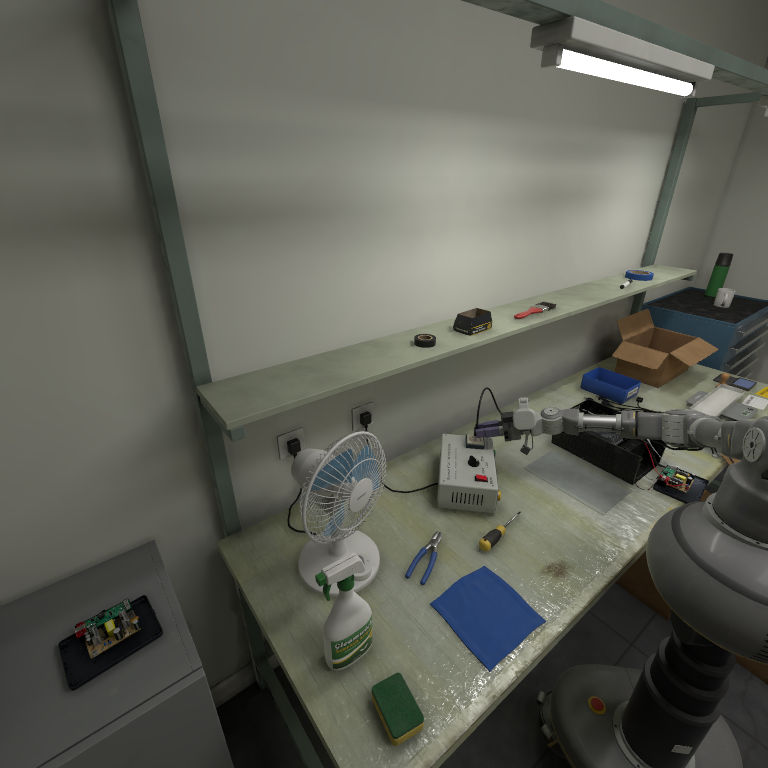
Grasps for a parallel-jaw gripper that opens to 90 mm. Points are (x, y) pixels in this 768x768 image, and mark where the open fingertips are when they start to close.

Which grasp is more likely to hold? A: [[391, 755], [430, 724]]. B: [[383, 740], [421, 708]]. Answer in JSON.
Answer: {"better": "B", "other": "off_balance"}

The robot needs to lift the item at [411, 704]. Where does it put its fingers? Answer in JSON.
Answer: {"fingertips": [[375, 723], [414, 694]]}

